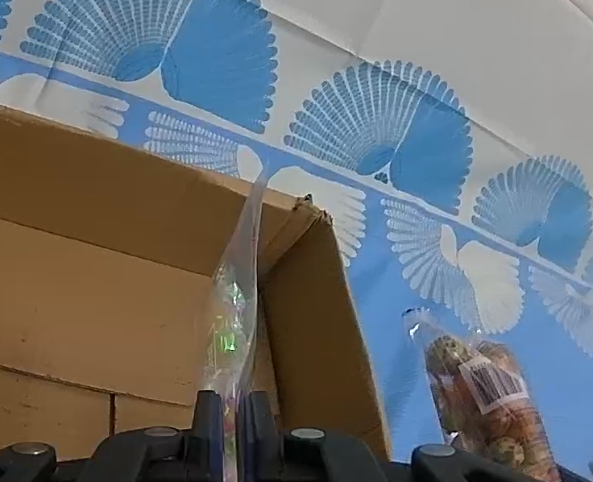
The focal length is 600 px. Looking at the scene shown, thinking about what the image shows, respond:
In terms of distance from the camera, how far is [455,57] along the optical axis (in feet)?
2.305

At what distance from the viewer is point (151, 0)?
0.558m

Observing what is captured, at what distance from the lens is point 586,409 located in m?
0.725

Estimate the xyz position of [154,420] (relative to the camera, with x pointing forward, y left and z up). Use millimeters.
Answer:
(394, 97, -124)

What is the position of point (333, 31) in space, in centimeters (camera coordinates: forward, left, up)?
(64.2, -4.5, 23.4)

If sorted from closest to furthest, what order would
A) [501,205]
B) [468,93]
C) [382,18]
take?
[382,18]
[468,93]
[501,205]

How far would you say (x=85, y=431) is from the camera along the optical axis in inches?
14.17

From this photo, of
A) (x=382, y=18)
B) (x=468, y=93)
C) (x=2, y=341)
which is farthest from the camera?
(x=468, y=93)

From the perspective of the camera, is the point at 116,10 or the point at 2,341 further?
the point at 116,10

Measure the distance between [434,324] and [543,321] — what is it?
0.244 m

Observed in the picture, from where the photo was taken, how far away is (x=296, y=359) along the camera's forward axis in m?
0.459

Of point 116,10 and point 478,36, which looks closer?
point 116,10

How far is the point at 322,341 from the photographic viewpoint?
441mm

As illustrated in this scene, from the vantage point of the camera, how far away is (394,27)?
2.171 feet

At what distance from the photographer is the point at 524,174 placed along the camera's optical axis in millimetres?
818

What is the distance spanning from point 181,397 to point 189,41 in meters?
0.361

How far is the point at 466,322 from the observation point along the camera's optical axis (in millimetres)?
707

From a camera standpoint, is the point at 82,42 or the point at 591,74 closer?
the point at 82,42

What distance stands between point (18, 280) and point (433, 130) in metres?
0.528

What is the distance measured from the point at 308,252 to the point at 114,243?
159 millimetres

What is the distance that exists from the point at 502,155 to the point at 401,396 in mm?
391

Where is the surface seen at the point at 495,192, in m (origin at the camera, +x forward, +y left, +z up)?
(0.811, -0.281, 0.069)

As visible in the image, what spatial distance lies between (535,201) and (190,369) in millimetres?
615
